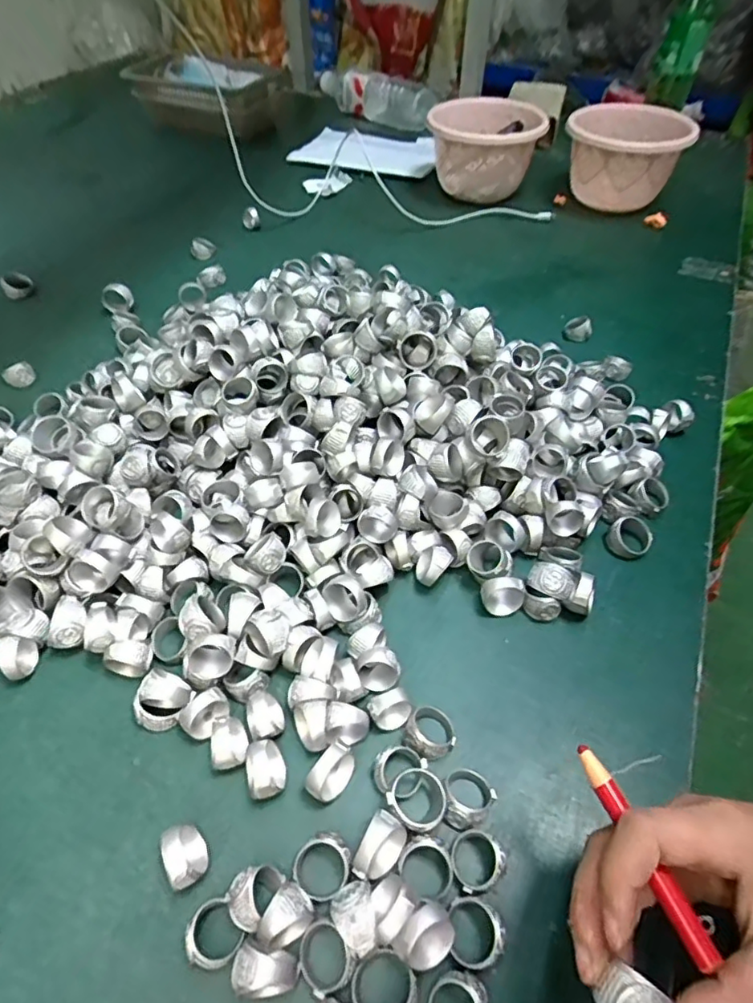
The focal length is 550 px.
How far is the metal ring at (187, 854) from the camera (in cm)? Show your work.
Opposite edges: (181, 825), (181, 892)
Actual size across the line of sight ~ 3.1 cm
Size in pixels = 892 - 825 = 67 px
Distance = focal length * actual size / size in pixels = 550 * 3.1 / 67 = 25.4 cm
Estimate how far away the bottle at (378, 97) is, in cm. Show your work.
Opposite edges: (319, 82), (429, 111)
Actual size across the line of sight ~ 19.6 cm
Size in pixels = sqrt((429 - 319)**2 + (111 - 82)**2) = 114 px
Distance = focal length * actual size / size in pixels = 550 * 19.6 / 114 = 94.6 cm
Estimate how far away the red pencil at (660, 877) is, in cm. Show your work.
Opposite edges: (579, 745), (716, 972)
Actual size across the line of sight ~ 9.8 cm
Size in pixels = sqrt((716 - 579)**2 + (972 - 745)**2) = 265 px
Distance = focal length * actual size / size in pixels = 550 * 9.8 / 265 = 20.3 cm
